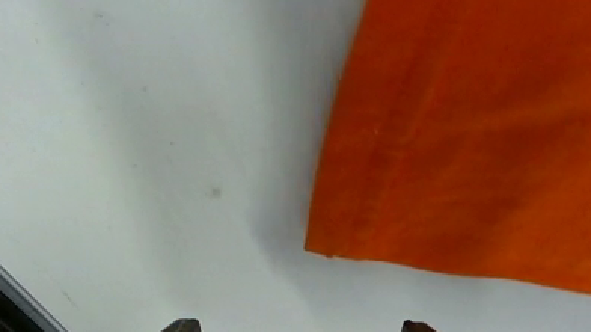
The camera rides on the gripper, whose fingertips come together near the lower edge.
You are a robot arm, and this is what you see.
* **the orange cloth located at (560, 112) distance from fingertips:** 0.078 m
